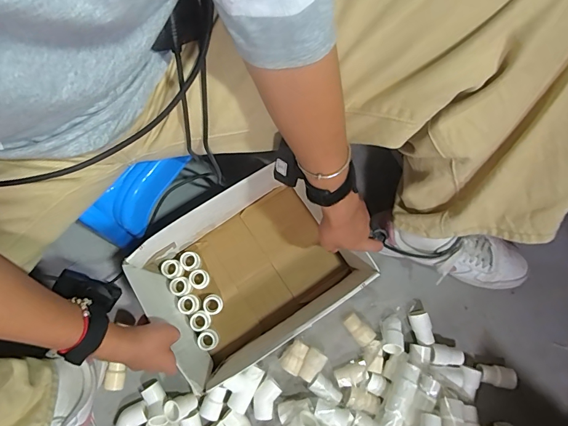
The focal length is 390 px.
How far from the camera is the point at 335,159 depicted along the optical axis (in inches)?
15.32

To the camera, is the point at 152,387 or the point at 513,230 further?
the point at 152,387

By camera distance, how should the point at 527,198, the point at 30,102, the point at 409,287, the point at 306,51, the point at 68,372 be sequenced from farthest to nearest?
the point at 409,287
the point at 68,372
the point at 527,198
the point at 306,51
the point at 30,102

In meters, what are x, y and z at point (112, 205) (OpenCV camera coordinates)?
(-0.240, -0.011, 0.522)

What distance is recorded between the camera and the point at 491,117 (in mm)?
374

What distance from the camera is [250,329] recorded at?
0.64 m

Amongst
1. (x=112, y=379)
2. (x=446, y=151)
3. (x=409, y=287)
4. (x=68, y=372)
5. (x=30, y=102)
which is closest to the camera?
(x=30, y=102)

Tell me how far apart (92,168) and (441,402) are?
573 millimetres

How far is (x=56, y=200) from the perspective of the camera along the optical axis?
0.39 m

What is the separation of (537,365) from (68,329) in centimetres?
70.3

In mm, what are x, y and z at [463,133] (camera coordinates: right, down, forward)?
(169, -76, 384)

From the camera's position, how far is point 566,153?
411mm

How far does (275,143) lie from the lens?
17.95 inches

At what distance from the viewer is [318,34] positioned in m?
0.28

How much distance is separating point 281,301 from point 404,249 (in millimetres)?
216

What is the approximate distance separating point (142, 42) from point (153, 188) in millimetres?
290

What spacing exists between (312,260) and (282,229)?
0.07 meters

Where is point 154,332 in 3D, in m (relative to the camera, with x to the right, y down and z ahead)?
(-0.157, 0.145, 0.456)

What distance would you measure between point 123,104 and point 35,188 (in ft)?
0.42

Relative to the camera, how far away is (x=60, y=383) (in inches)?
19.49

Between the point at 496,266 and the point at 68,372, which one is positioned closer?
the point at 68,372

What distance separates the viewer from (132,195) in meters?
0.53

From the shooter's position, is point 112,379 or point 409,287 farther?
point 409,287
